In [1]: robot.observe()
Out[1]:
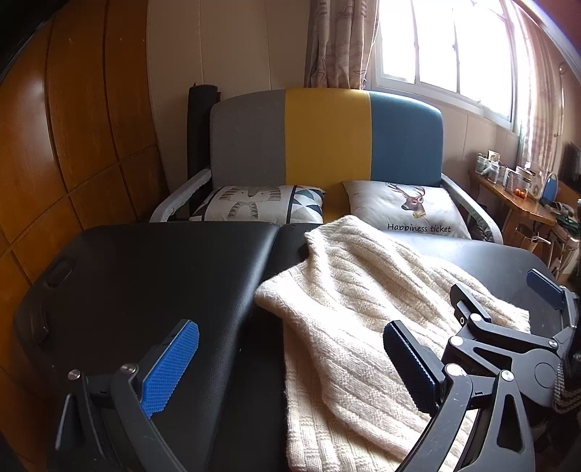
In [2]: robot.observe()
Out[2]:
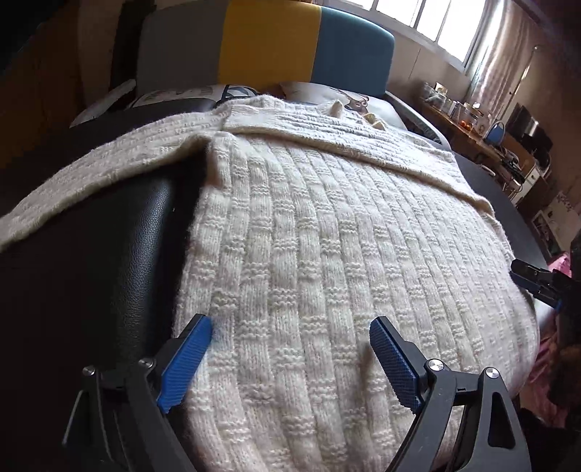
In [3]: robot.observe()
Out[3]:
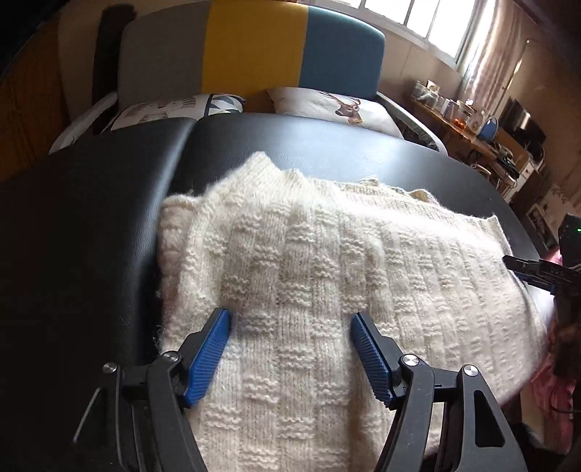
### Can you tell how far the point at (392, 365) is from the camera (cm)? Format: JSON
{"result_cm": 7.0}

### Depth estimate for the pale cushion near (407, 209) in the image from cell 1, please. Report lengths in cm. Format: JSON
{"result_cm": 72.5}

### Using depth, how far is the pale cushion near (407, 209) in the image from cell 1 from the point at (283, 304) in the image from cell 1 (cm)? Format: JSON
{"result_cm": 66.9}

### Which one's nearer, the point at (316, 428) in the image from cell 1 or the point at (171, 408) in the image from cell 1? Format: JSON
{"result": "point at (316, 428) in the image from cell 1"}

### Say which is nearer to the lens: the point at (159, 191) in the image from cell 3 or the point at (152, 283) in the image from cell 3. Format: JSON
{"result": "point at (152, 283) in the image from cell 3"}

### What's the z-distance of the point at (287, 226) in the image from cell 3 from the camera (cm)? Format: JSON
{"result_cm": 14.6}

